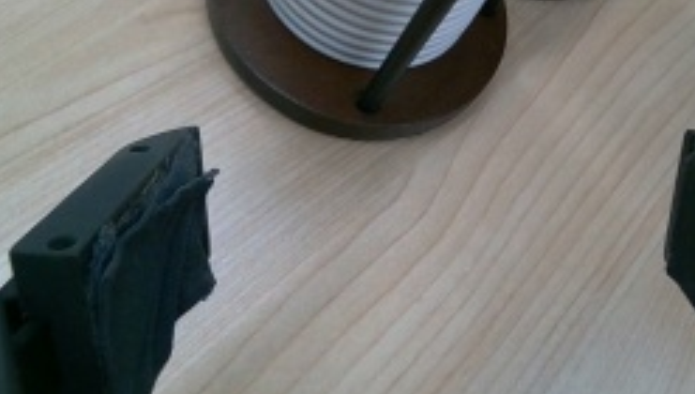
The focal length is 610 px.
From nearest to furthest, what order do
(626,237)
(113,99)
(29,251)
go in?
(29,251), (113,99), (626,237)

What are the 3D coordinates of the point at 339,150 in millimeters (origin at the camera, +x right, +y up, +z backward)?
(-3, 15, -197)

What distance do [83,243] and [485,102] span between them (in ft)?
0.562

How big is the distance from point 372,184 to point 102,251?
0.128 m

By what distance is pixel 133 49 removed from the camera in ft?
0.635

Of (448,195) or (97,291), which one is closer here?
(97,291)

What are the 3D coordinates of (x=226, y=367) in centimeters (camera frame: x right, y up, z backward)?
(-3.2, -4.5, -16.7)

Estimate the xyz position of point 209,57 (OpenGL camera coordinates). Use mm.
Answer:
(-45, 46, -199)

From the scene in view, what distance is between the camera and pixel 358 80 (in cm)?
19.5

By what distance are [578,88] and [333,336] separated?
13.4 centimetres

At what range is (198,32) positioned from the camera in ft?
0.660

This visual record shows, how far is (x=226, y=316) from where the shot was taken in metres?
0.172

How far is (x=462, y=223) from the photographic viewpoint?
0.650 ft

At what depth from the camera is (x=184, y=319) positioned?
17.0cm

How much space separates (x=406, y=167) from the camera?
0.201 meters

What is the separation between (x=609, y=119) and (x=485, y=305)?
3.67 inches

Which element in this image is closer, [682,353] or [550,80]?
[682,353]

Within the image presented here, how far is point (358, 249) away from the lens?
187 mm

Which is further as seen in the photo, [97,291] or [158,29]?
[158,29]

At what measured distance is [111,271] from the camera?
0.248 feet

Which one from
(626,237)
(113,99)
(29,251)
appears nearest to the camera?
(29,251)

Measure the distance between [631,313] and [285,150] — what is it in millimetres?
126

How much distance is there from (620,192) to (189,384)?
0.515ft
